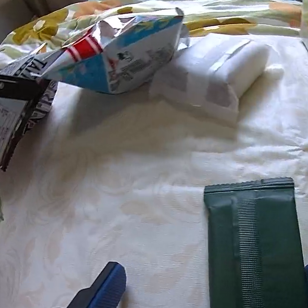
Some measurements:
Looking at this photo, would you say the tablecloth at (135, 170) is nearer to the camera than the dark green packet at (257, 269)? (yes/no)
no
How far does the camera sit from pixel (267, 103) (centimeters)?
17.3 centimeters or so.
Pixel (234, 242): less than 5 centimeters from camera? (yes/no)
no
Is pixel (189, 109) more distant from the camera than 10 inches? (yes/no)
no
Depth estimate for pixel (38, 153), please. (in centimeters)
Pixel (38, 153) sits about 21.7 centimeters away.
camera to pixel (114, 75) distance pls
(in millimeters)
I'd say 185 millimeters.
